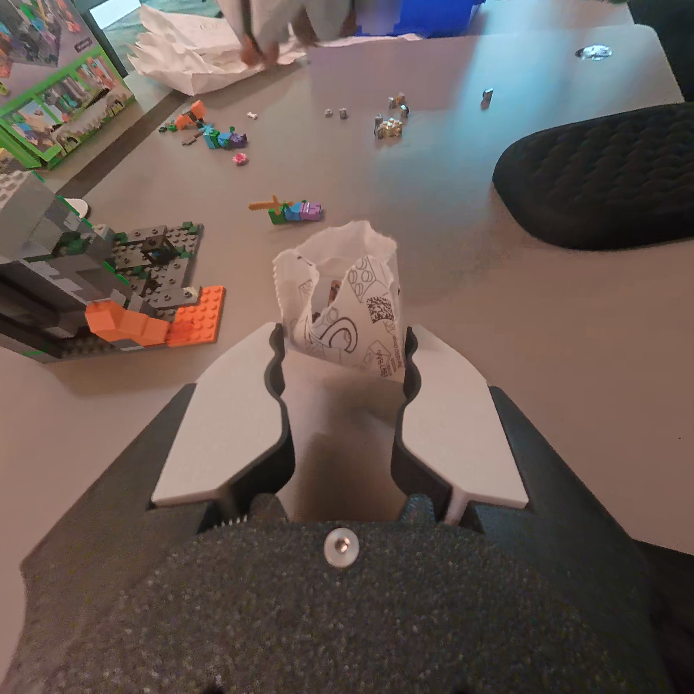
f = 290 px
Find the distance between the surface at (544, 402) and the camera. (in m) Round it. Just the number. 0.15
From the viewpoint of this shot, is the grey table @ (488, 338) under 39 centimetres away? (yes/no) yes
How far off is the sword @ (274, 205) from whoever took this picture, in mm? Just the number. 234
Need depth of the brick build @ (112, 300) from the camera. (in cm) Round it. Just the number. 18
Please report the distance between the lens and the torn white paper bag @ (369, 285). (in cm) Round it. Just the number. 10
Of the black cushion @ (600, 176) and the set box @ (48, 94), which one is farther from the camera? set box
